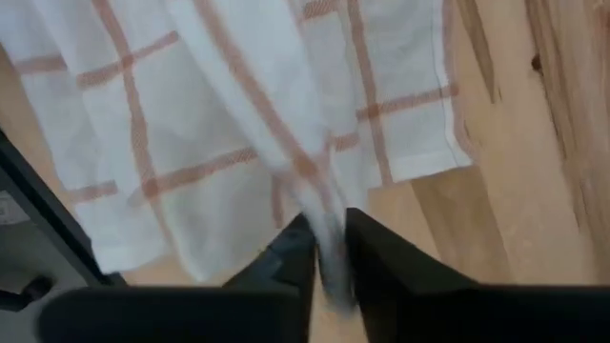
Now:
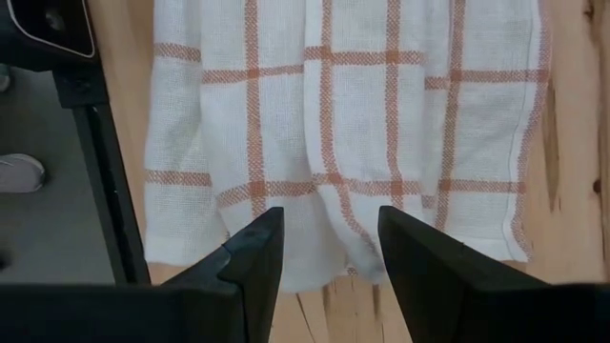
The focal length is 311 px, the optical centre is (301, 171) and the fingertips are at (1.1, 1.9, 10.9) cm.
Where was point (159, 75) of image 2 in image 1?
[34, 96]
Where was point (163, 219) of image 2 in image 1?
[103, 232]
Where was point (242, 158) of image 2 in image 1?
[131, 161]
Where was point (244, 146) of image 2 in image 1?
[130, 147]
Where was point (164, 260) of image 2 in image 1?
[119, 267]
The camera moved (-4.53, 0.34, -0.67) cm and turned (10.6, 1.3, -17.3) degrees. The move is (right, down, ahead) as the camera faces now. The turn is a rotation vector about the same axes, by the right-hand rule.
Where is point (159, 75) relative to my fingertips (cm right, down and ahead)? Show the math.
In image 1: (34, 96)
Lens distortion: small
Corrected for the turn = (34, 96) rotated by (-10.6, -1.3, 17.3) degrees = (60, 79)
Disparity in x = 60 − 159 = -99 px
Pixels from centre = 60 − 301 = -241 px
Depth = (focal length × move right − pixels from centre × move ahead) / disparity = (311 × (-4.53) − (-241) × (-0.67)) / (-99) = (-1408.83 − 161.47) / (-99) = -1570.3 / (-99) = 15.9 cm
Right of the camera = (x − centre x) × depth / focal length = (159 − 301) × 15.9 / 311 = -7.3 cm
Down from the camera = (y − centre y) × depth / focal length = (75 − 171) × 15.9 / 311 = -4.9 cm
From the fingertips = (right, down, depth) − fingertips = (-7.3, -4.9, 15.9) − (1.1, 1.9, 10.9) = (-8.4, -6.8, 5.0) cm
Between the fingers? no
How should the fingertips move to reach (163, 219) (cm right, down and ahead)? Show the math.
In image 1: (103, 232)
Lens distortion: small
Corrected for the turn = (103, 232) rotated by (-10.6, -1.3, 17.3) degrees = (67, 227)
Disparity in x = 67 − 163 = -96 px
Pixels from centre = 67 − 301 = -234 px
Depth = (focal length × move right − pixels from centre × move ahead) / disparity = (311 × (-4.53) − (-234) × (-0.67)) / (-96) = (-1408.83 − 156.78) / (-96) = -1565.61 / (-96) = 16.3 cm
Right of the camera = (x − centre x) × depth / focal length = (163 − 301) × 16.3 / 311 = -7.2 cm
Down from the camera = (y − centre y) × depth / focal length = (219 − 171) × 16.3 / 311 = 2.5 cm
From the fingertips = (right, down, depth) − fingertips = (-7.2, 2.5, 16.3) − (1.1, 1.9, 10.9) = (-8.3, 0.6, 5.4) cm
Between the fingers? no
